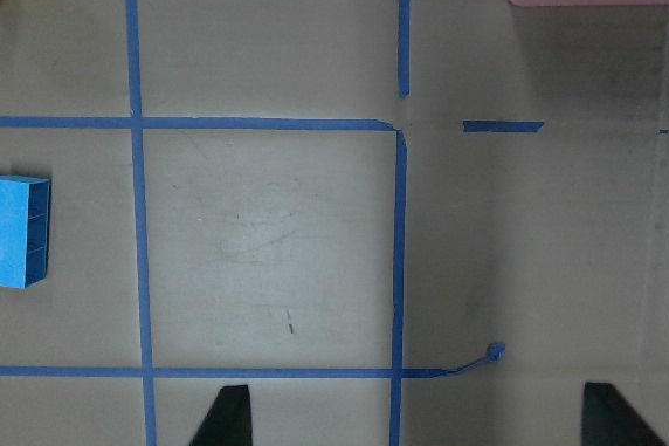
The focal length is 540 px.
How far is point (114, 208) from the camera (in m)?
0.503
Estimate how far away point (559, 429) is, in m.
0.541
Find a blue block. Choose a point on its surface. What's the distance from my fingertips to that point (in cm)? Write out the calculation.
Where the fingertips would meet: pixel (419, 390), depth ≈ 16.0 cm
Blue block: pixel (22, 231), depth ≈ 47.1 cm
Ahead = object depth - fingertip depth = 47.1 - 16.0 = 31.1 cm
Right of the fingertips ≈ -32.1 cm
Down from the fingertips ≈ -2.6 cm
Total distance = sqrt(ahead^2 + right^2 + down^2) = sqrt(31.1^2 + (-32.1)^2 + (-2.6)^2) = 44.8 cm
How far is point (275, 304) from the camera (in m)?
0.518
